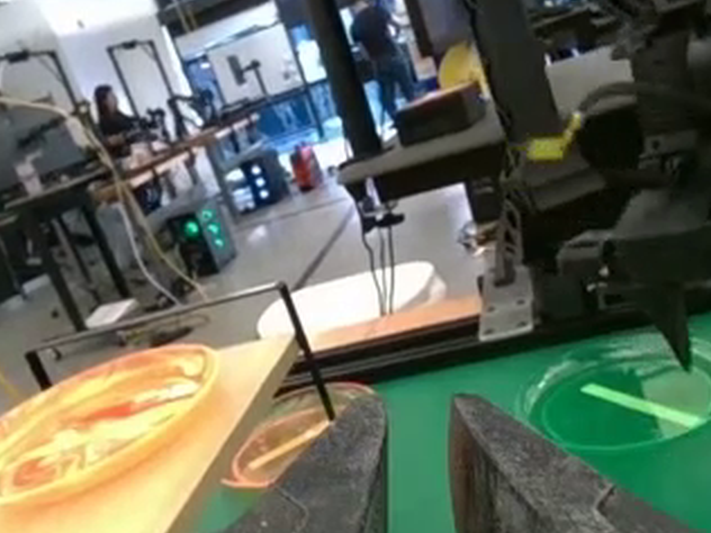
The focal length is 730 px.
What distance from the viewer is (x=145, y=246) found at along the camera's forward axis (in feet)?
15.39

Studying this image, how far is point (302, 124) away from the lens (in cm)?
549.8

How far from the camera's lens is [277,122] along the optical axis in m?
5.49

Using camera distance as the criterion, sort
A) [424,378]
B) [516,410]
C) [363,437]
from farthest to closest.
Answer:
[424,378], [516,410], [363,437]

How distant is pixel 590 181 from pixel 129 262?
4.37 meters

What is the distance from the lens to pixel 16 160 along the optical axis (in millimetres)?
4307

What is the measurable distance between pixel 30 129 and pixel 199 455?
4601 mm

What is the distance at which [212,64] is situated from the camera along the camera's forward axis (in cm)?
536.2

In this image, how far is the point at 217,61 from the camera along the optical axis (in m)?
5.37

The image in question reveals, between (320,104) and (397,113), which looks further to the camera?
(320,104)

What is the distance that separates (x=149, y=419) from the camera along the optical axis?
380 millimetres

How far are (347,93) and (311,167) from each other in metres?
4.41

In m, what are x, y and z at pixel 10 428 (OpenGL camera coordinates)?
(-0.203, -0.095, -0.419)

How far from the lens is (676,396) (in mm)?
529

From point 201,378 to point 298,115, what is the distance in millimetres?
5227

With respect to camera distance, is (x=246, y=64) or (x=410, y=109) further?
(x=246, y=64)

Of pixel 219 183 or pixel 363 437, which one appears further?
pixel 219 183

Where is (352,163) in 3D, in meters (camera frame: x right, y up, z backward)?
(-0.006, 0.159, -1.140)

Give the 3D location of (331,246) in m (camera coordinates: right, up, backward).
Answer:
(-0.146, 0.118, -4.433)

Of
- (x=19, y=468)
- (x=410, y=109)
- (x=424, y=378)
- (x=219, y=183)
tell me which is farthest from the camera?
(x=219, y=183)

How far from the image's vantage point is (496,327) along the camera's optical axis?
699 mm

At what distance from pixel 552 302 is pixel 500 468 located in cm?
62.1

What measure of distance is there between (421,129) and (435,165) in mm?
83
